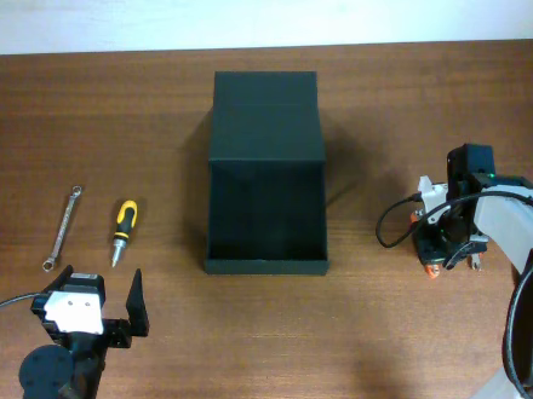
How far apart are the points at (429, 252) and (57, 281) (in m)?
0.540
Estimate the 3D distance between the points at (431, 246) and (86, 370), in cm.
52.7
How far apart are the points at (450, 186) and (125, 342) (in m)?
0.498
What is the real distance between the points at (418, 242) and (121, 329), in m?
0.458
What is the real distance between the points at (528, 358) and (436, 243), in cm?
36.3
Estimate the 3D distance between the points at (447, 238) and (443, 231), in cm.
1.2
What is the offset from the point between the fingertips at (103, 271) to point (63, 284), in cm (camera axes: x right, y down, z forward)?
-5.3, 1.8, -0.6
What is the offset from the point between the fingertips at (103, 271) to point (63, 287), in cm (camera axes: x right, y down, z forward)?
-5.3, 2.1, -0.7
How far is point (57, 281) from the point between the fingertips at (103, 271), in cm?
6.3
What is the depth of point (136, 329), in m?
0.729
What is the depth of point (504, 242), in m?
0.607
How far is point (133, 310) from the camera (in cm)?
69.9
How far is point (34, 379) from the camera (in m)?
0.573
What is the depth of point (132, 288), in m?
0.725
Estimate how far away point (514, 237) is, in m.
0.583
